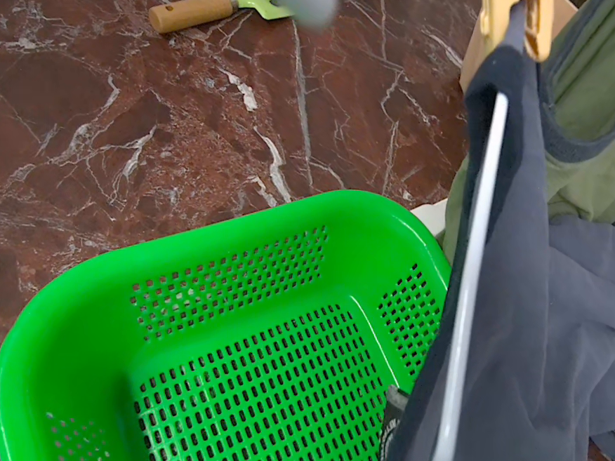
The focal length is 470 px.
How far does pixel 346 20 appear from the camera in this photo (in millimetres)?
581

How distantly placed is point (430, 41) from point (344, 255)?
352 millimetres

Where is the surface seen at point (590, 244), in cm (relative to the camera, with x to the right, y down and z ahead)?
(25.4, 1.2, 38.0)

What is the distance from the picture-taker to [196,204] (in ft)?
1.45

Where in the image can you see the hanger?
[474, 248]

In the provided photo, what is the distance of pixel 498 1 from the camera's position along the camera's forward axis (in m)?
0.13

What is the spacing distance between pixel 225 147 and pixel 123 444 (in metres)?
0.24

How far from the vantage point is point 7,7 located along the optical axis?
0.50 m

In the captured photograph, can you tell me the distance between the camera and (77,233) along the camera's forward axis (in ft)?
1.36

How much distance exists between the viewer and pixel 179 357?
1.234 feet

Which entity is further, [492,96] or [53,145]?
[53,145]

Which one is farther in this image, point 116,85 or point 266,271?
point 116,85

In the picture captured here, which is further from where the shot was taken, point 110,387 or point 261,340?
point 261,340

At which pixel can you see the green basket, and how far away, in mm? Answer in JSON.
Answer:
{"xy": [211, 238], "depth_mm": 320}

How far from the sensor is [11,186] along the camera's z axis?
1.394 ft

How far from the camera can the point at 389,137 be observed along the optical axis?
0.51 m

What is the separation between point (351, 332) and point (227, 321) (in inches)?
3.92

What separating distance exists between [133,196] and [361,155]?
20.9cm

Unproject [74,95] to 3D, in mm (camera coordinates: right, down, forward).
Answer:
(-192, -108, 471)
